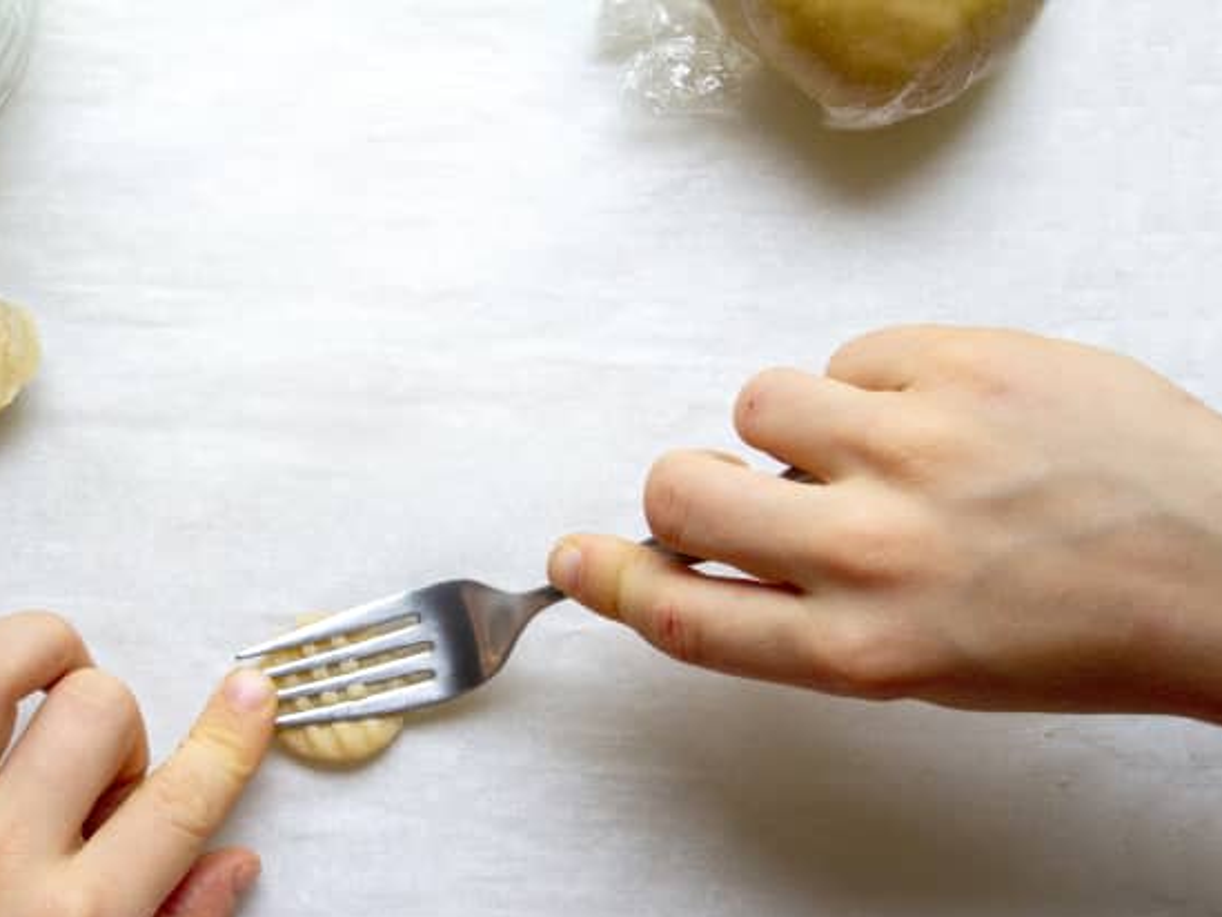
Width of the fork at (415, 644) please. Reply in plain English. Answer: To grasp the fork at (415, 644), the gripper must open about 2.2 cm.
